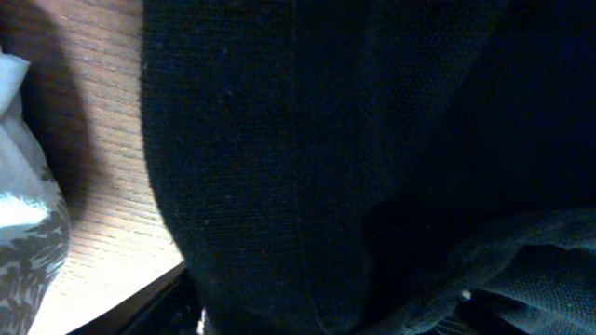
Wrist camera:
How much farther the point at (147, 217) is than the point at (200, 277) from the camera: 1.2 inches.
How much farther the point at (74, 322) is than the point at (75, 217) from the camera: 1.6 inches.
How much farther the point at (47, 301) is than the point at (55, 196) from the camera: 2.2 inches.
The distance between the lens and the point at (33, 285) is 3.1 inches.
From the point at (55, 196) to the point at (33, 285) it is 1.0 inches.
